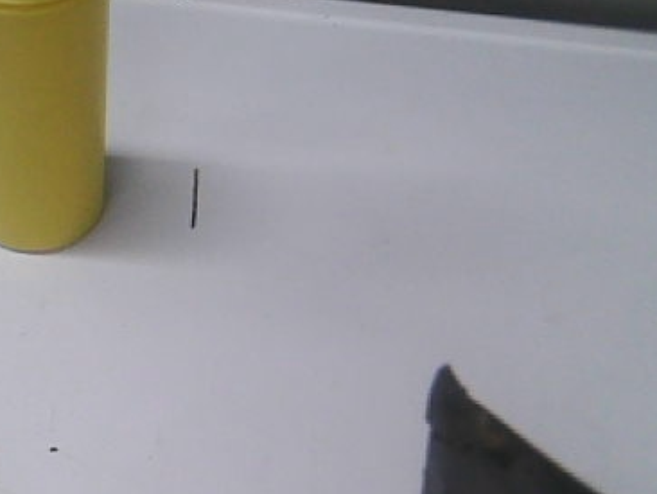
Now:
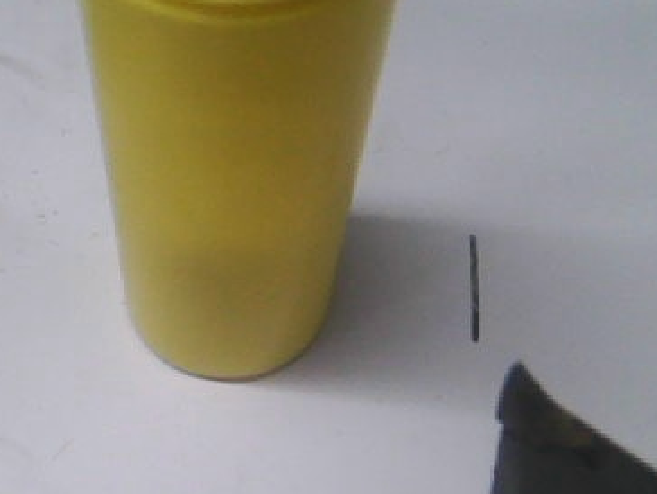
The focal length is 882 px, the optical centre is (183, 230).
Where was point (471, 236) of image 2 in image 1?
[195, 169]
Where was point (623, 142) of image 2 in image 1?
[295, 113]
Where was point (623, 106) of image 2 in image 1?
[298, 91]
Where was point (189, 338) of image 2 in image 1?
[10, 221]
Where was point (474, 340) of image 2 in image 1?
[192, 227]
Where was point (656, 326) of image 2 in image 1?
[301, 217]
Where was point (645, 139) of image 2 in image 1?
[308, 111]
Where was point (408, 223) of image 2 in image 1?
[157, 161]
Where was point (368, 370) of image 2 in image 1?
[126, 246]
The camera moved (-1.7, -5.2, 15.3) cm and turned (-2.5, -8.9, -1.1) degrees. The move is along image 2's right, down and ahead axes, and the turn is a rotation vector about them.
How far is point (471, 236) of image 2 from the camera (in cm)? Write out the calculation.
Same point in image 1: (195, 169)
Lens distortion: small
Without the rotation = (195, 169) rotated by (2.5, 8.9, 1.1) degrees = (335, 131)
Parallax in x = 335 - 471 = -136 px
Pixels from centre = 335 - 183 = 152 px
Depth = (focal length × move right - pixels from centre × move ahead) / parallax = (882 × (-1.7) - 152 × 15.3) / (-136) = (-1499.4 - 2325.6) / (-136) = -3825 / (-136) = 28.1 cm
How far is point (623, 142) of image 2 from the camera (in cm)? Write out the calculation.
Same point in image 1: (295, 113)
Lens distortion: small
Without the rotation = (295, 113) rotated by (2.5, 8.9, 1.1) degrees = (442, 73)
Parallax in x = 442 - 623 = -181 px
Pixels from centre = 442 - 183 = 259 px
Depth = (focal length × move right - pixels from centre × move ahead) / parallax = (882 × (-1.7) - 259 × 15.3) / (-181) = (-1499.4 - 3962.7) / (-181) = -5462.1 / (-181) = 30.2 cm
